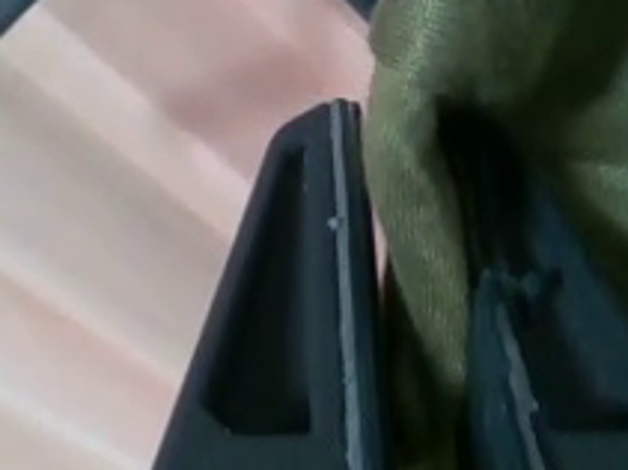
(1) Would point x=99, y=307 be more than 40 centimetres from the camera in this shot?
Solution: Yes
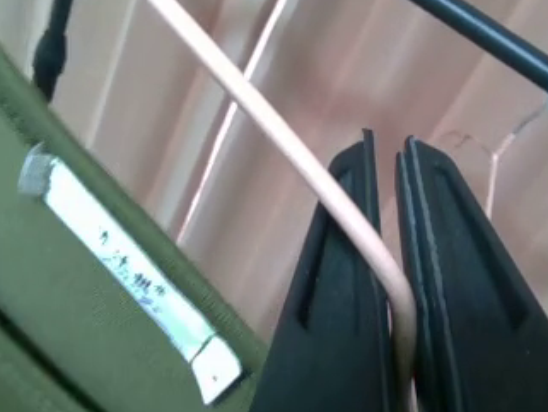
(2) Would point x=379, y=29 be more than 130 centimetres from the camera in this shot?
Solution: No
